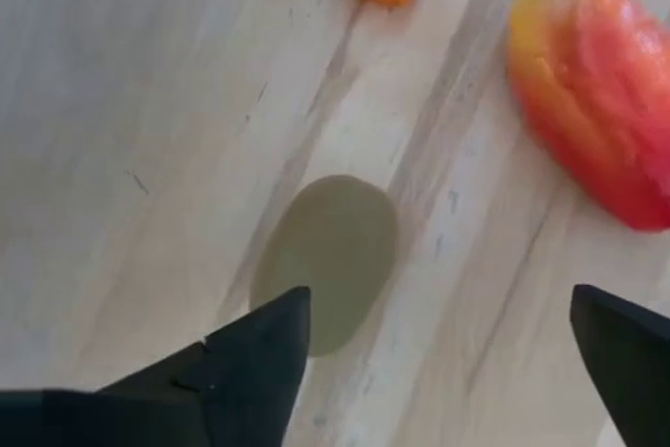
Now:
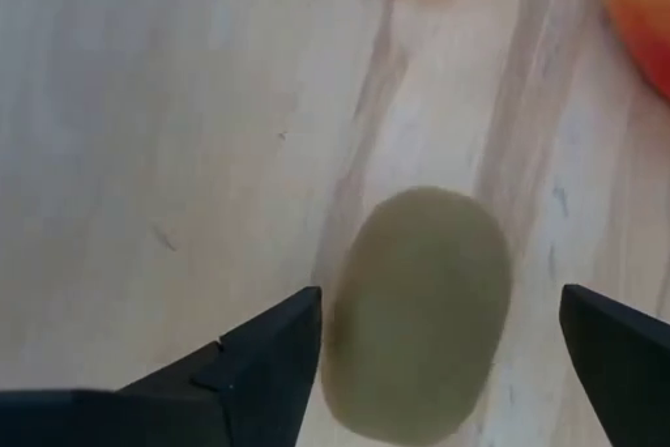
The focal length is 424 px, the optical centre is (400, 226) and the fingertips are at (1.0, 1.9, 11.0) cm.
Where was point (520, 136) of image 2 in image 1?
[431, 148]
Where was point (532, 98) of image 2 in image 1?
[445, 120]
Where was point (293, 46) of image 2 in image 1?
[268, 49]
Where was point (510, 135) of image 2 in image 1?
[424, 146]
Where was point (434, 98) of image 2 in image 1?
[371, 109]
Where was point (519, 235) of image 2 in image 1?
[417, 224]
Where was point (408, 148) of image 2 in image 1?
[345, 144]
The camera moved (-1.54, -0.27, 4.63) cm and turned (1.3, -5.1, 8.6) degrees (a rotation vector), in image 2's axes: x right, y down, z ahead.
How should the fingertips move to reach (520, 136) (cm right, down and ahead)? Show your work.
Same point in image 1: (431, 148)
Lens distortion: small
With the camera's turn undone = (431, 148) rotated by (-1.3, 5.1, -8.6) degrees = (458, 151)
Shift in x = 458 - 520 = -62 px
Pixels from centre = 458 - 400 = 58 px
Depth = (focal length × move right - pixels from centre × move ahead) / shift = (424 × (-1.54) - 58 × 4.63) / (-62) = (-652.96 - 268.54) / (-62) = -921.5 / (-62) = 14.9 cm
Right of the camera = (x - centre x) × depth / focal length = (520 - 400) × 14.9 / 424 = 4.2 cm
Down from the camera = (y - centre y) × depth / focal length = (136 - 226) × 14.9 / 424 = -3.2 cm
Offset = (right, down, depth) - fingertips = (4.2, -3.2, 14.9) - (1.0, 1.9, 11.0) = (3.2, -5.1, 3.9) cm
Between the fingers? no
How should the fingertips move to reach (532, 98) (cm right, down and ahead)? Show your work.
Same point in image 1: (445, 120)
Lens distortion: small
With the camera's turn undone = (445, 120) rotated by (-1.3, 5.1, -8.6) degrees = (467, 121)
Shift in x = 467 - 532 = -65 px
Pixels from centre = 467 - 400 = 67 px
Depth = (focal length × move right - pixels from centre × move ahead) / shift = (424 × (-1.54) - 67 × 4.63) / (-65) = (-652.96 - 310.21) / (-65) = -963.17 / (-65) = 14.8 cm
Right of the camera = (x - centre x) × depth / focal length = (532 - 400) × 14.8 / 424 = 4.6 cm
Down from the camera = (y - centre y) × depth / focal length = (98 - 226) × 14.8 / 424 = -4.5 cm
Offset = (right, down, depth) - fingertips = (4.6, -4.5, 14.8) - (1.0, 1.9, 11.0) = (3.6, -6.4, 3.8) cm
Between the fingers? no
